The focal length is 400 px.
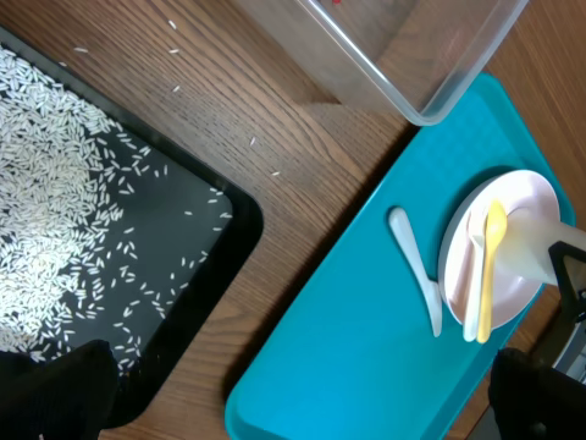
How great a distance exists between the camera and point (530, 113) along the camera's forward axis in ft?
1.389

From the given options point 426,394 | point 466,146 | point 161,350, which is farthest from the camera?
point 426,394

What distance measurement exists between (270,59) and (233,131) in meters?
0.059

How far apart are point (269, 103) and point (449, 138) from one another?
0.188m

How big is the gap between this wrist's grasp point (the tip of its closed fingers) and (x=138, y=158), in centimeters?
21.6

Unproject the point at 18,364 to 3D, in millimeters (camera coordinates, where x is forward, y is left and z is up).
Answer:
(266, 182, -96)

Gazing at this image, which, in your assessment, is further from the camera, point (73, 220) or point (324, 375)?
point (324, 375)

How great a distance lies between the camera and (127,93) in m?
0.257

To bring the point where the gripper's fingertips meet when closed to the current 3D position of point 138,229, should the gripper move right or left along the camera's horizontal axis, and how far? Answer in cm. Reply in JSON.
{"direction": "left", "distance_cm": 11.0}

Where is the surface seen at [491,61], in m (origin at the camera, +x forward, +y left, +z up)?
(0.381, -0.195, 0.155)

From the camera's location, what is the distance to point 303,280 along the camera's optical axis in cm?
35.4

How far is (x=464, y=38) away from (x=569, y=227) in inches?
10.17

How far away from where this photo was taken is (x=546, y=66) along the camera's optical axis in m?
0.416

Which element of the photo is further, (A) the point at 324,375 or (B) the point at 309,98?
(A) the point at 324,375

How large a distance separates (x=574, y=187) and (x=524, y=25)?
227mm

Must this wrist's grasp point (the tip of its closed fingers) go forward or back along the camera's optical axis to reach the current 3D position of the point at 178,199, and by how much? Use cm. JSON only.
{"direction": "forward", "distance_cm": 19.2}

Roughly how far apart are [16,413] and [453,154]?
0.392 metres

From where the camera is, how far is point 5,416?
0.204 ft

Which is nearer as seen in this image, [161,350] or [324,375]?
[161,350]

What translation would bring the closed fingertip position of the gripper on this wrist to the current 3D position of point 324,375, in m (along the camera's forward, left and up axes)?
(0.296, -0.029, -0.120)

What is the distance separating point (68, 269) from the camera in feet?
0.878

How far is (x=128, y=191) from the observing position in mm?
271

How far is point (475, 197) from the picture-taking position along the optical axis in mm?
390

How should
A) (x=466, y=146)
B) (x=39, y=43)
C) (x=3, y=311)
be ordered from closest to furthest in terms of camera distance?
(x=39, y=43)
(x=3, y=311)
(x=466, y=146)

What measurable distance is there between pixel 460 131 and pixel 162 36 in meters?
0.279

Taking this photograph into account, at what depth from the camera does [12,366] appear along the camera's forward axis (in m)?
0.262

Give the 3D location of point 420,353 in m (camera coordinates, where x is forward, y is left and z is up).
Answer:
(0.445, -0.145, -0.152)
